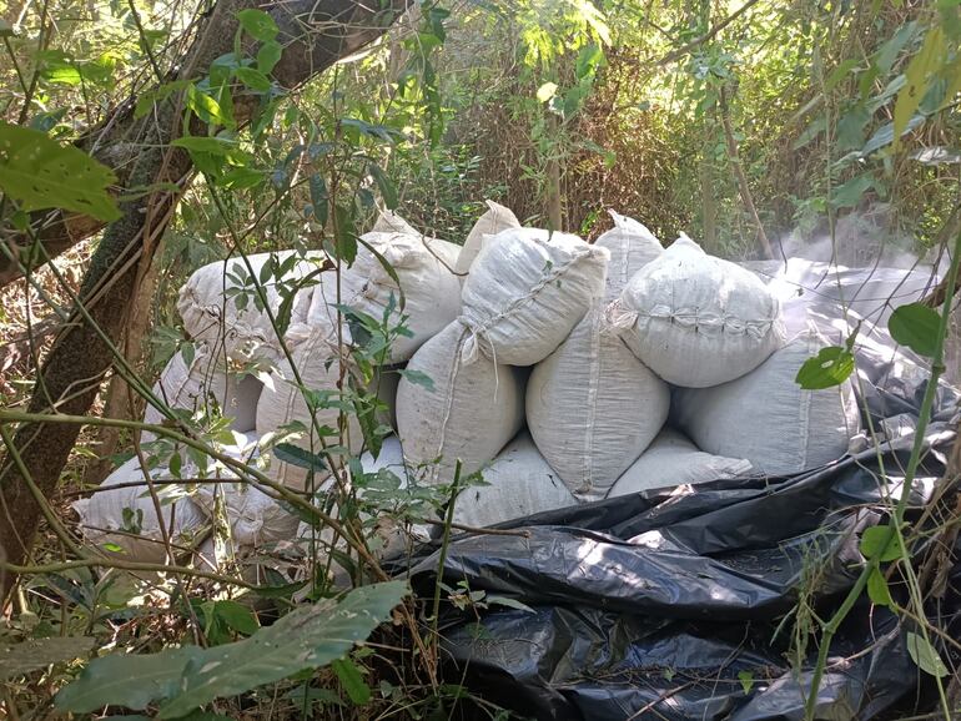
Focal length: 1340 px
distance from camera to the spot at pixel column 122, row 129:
329 cm
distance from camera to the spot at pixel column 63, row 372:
323 cm
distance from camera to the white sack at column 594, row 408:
406 cm
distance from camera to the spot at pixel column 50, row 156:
221 cm
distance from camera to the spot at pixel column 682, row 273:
395 cm
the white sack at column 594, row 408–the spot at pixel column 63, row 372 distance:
160 cm
